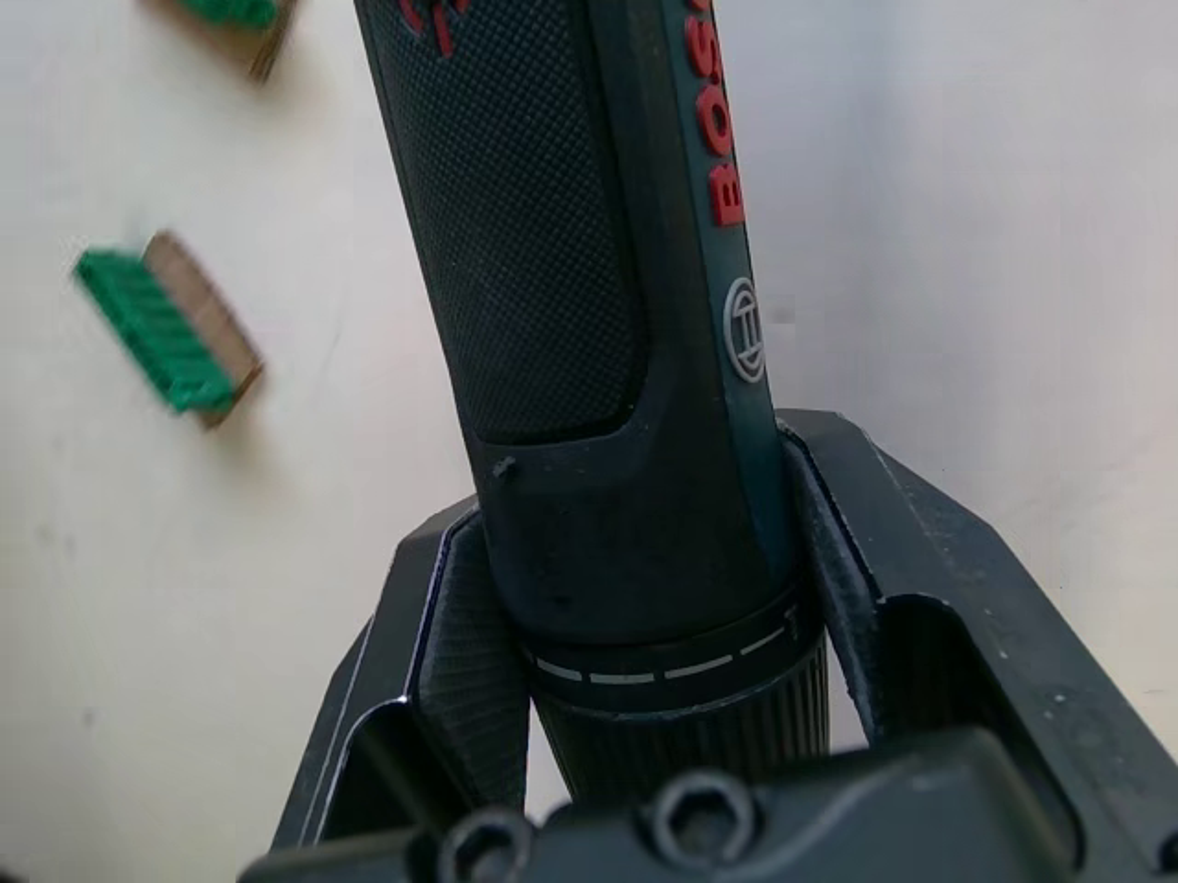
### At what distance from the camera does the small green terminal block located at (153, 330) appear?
16.2 cm

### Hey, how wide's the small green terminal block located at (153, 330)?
1.4 cm

